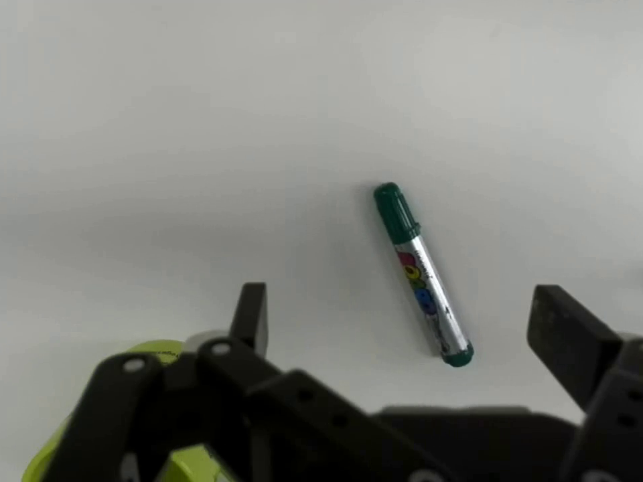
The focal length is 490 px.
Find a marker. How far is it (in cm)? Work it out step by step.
Position in the image: (403, 228)
Edge pixels: (383, 184), (462, 365)
Apparent size = √((462 - 383)² + (365 - 184)²) = 197 px
Actual size ≈ 12.2 cm
Depth = focal length × actual size / apparent size = 490 × 12.2 / 197 = 30.3 cm
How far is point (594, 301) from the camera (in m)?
0.302
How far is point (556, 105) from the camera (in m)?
0.273
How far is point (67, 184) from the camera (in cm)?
28.0
